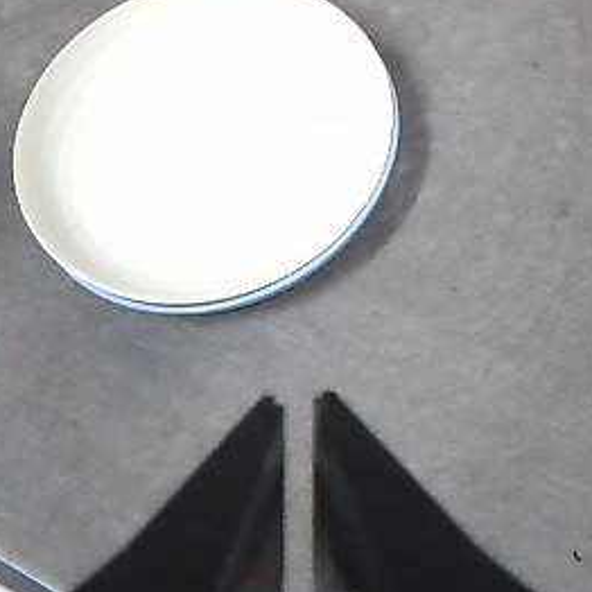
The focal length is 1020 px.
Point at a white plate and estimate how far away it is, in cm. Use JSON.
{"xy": [202, 138], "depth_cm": 55.3}
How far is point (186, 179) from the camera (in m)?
0.54
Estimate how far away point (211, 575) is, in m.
0.08
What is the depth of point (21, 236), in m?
0.56
